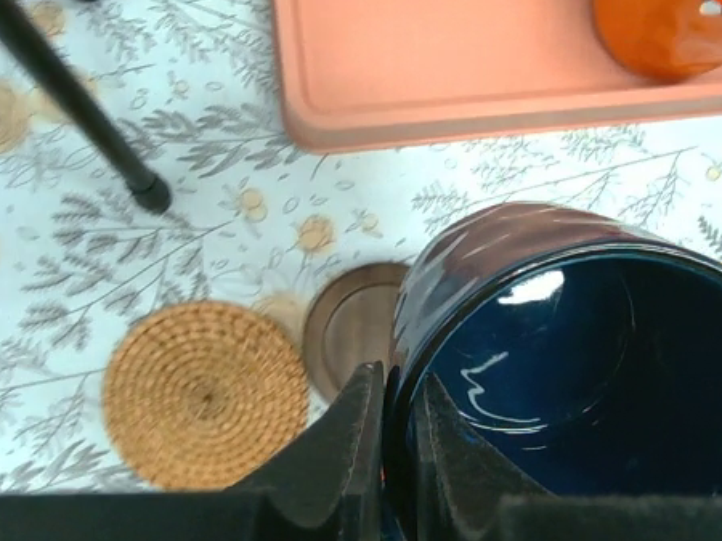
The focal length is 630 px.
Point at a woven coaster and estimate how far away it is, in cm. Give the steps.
Location: (206, 389)
Edges: (120, 454), (281, 332)
Size in pixels = √((281 - 120)² + (454 - 332)²) = 202 px
Real size ≈ 10.7 cm
Distance from the camera = focal length · real size / size in pixels = 630 · 10.7 / 202 = 33.4 cm
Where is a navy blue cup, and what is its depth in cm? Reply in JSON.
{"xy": [628, 368], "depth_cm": 19.6}
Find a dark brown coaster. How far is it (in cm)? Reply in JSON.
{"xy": [348, 325], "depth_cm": 34.0}
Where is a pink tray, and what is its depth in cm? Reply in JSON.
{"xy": [456, 36], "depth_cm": 32.7}
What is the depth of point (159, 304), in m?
0.333
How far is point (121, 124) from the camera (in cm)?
32.4
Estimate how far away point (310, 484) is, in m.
0.080
